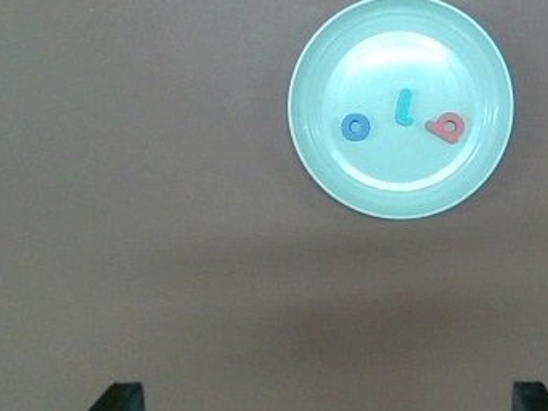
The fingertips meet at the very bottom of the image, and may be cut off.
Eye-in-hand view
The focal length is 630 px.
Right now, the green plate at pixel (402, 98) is 42.0cm from the gripper tips.
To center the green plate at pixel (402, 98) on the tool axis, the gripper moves 3.9cm to the right and 8.3cm up.
